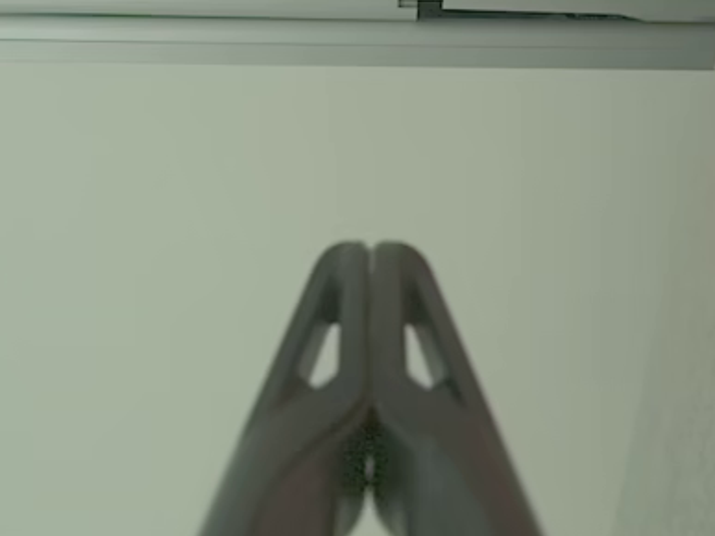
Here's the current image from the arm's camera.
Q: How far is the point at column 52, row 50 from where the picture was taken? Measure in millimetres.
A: 741 millimetres or so.
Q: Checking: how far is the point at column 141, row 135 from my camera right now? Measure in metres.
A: I'd estimate 0.787 metres.
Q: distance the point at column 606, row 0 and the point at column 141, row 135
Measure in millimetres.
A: I'd say 403 millimetres.
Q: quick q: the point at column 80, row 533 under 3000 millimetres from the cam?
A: yes
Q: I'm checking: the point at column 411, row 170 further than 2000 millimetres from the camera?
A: no
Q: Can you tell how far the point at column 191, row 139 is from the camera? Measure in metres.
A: Around 0.787 metres.
